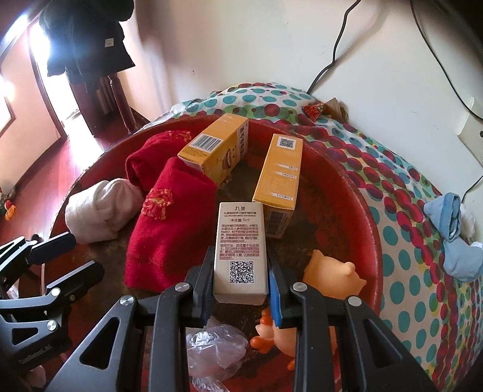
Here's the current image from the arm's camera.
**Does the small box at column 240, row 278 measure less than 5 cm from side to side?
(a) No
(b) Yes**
(b)

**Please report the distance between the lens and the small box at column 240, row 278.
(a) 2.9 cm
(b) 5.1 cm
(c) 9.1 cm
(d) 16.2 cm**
(c)

